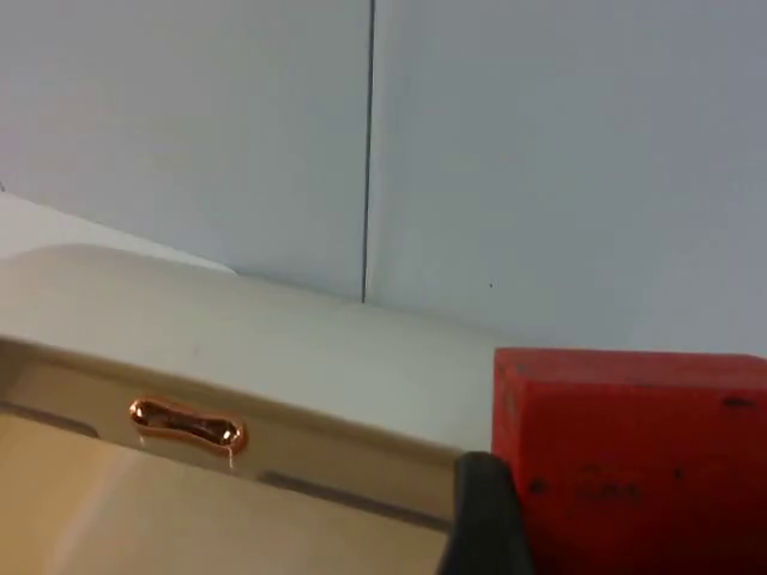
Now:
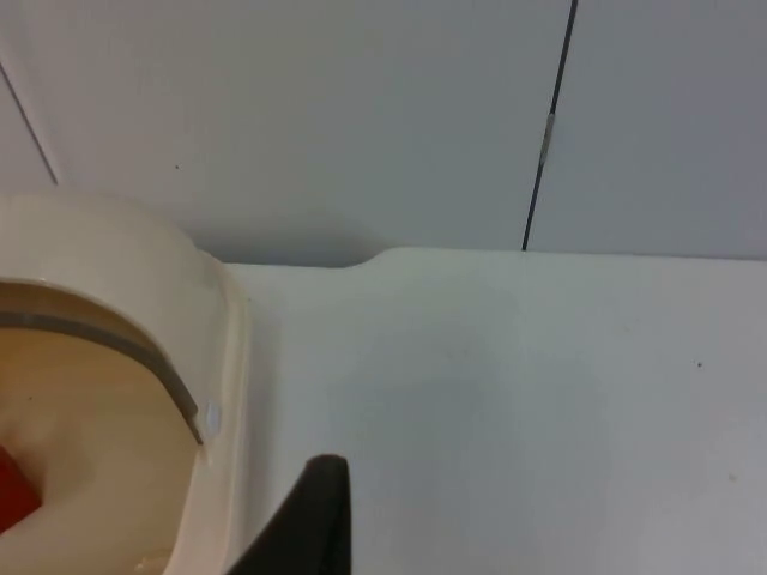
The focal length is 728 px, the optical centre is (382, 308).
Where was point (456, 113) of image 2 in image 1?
out of view
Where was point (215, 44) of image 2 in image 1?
[599, 187]
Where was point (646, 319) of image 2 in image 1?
out of view
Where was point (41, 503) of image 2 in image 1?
out of view
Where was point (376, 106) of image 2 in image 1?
[746, 282]
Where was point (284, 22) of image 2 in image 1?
[688, 184]
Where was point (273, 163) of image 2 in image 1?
[597, 303]
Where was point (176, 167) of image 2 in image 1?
[492, 280]
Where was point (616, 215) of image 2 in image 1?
out of view
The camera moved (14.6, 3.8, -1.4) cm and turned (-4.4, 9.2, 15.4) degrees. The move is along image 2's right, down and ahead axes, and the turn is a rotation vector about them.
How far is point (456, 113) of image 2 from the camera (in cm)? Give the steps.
Match in image 1: out of view, so can't triangulate
Depth ~ 52.7 cm
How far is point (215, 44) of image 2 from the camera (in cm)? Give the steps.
Match in image 1: (599, 187)
Lens distortion: small
Corrected for the turn = (599, 187) rotated by (4.4, -9.2, -15.4) degrees = (434, 96)
Shift in x = 434 - 215 = 219 px
Pixels from centre = 434 - 382 = 52 px
Depth = (focal length * move right - pixels from centre * move ahead) / shift = (728 * 14.6 - 52 * (-1.4)) / 219 = (10628.8 - (-72.8)) / 219 = 10701.6 / 219 = 48.9 cm
